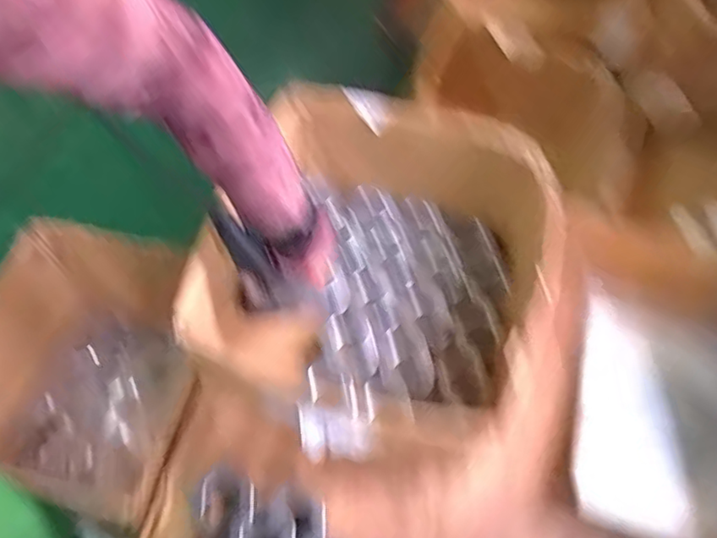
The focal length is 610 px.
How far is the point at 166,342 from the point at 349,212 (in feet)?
1.332

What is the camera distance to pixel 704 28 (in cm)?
95.7

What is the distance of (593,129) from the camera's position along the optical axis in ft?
3.219

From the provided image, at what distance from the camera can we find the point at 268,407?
66.5 centimetres

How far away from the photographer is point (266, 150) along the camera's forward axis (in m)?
0.462

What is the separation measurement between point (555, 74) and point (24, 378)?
927 millimetres

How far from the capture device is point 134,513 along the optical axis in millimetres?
626

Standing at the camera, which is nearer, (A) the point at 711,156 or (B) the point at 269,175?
(B) the point at 269,175

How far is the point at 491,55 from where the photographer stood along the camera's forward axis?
1.066m

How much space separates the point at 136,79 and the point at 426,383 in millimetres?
448

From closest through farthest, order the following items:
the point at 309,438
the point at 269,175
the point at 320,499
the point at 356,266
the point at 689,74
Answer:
the point at 269,175 < the point at 309,438 < the point at 320,499 < the point at 356,266 < the point at 689,74

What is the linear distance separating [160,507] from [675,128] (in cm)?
96.6

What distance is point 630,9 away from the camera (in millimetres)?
1028

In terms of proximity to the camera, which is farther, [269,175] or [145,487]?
[145,487]

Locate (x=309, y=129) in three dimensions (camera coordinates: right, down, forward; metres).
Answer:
(-0.056, -0.161, 0.706)

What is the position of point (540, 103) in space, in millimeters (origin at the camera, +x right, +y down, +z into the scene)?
(305, -277, 1022)

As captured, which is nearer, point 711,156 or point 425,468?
point 425,468

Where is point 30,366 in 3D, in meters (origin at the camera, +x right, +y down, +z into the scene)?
(-0.468, 0.139, 0.872)

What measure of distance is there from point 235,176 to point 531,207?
1.140ft

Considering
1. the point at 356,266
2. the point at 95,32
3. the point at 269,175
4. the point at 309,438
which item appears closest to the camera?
the point at 95,32

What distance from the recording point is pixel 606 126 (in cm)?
96.7

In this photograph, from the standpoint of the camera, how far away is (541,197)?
25.59 inches

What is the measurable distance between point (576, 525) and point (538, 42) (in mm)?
738
